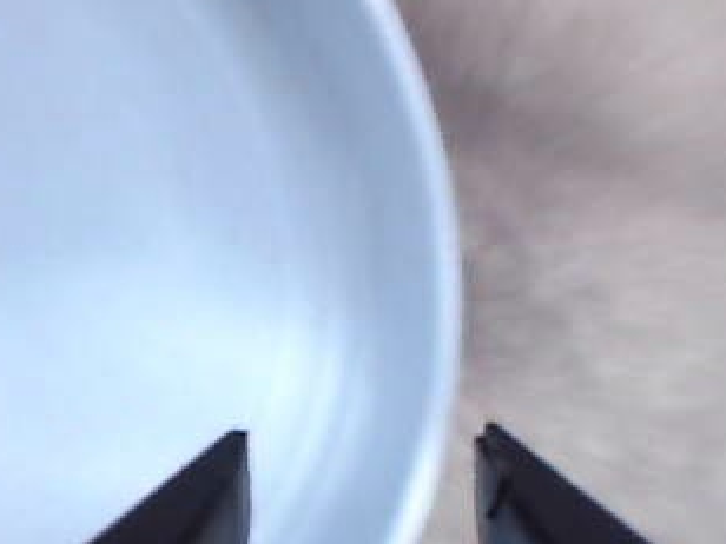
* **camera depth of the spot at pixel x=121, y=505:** 20 cm.
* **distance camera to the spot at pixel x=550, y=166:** 18 cm.
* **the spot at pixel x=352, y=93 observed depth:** 17 cm.
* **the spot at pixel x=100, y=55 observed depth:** 18 cm.
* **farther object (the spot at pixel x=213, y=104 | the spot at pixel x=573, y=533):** The spot at pixel x=213, y=104.
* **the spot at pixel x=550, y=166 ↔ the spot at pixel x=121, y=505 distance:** 10 cm.
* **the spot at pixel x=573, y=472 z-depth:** 19 cm.
